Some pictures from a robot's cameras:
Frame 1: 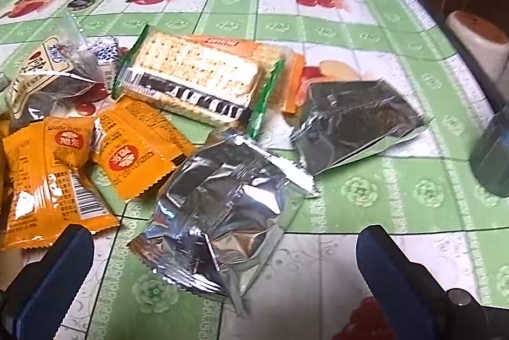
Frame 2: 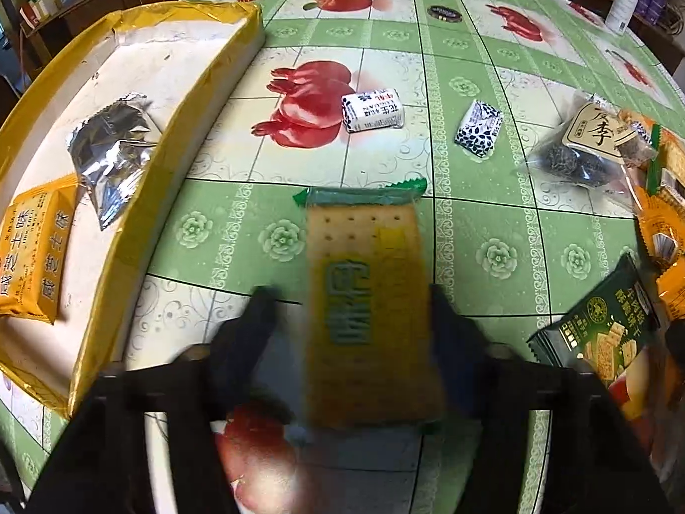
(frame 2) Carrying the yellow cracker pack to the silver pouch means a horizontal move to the left in the frame.
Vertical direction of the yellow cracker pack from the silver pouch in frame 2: down
